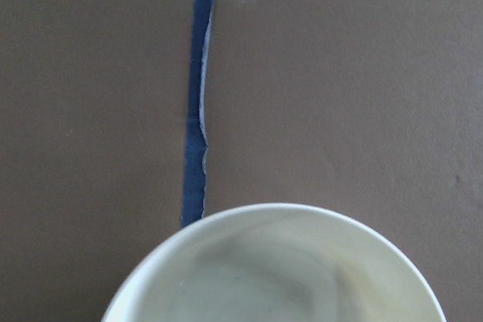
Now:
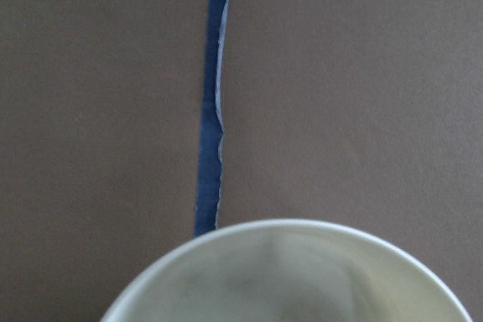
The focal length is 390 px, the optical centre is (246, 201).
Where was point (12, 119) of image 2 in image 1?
[6, 135]
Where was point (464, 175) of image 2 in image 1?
[434, 184]
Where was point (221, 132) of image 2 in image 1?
[205, 146]
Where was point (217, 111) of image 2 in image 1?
[201, 126]
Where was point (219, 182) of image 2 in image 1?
[203, 193]
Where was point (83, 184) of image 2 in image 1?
[74, 195]
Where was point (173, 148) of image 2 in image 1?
[159, 161]
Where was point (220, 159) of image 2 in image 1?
[204, 172]
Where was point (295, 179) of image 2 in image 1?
[275, 190]
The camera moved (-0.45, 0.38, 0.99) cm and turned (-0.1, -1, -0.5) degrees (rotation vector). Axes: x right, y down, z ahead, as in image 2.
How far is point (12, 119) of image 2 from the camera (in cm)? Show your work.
In image 1: (6, 135)
Lens distortion: small
With the camera's turn undone = (6, 135) rotated by (0.1, 1, 0.5) degrees = (16, 133)
Parallax in y = 133 - 119 = 14 px
Pixels from centre = 133 - 201 = -68 px
Depth = (focal length * move down - pixels from centre * move ahead) / parallax = (390 * 0.38 - (-68) * 0.99) / 14 = (148.2 - (-67.32)) / 14 = 215.52 / 14 = 15.4 cm
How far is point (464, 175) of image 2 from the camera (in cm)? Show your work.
In image 1: (434, 184)
Lens distortion: small
With the camera's turn undone = (434, 184) rotated by (0.1, 1, 0.5) degrees = (443, 185)
Parallax in x = 443 - 464 = -21 px
Pixels from centre = 443 - 246 = 197 px
Depth = (focal length * move right - pixels from centre * move ahead) / parallax = (390 * (-0.45) - 197 * 0.99) / (-21) = (-175.5 - 195.03) / (-21) = -370.53 / (-21) = 17.6 cm
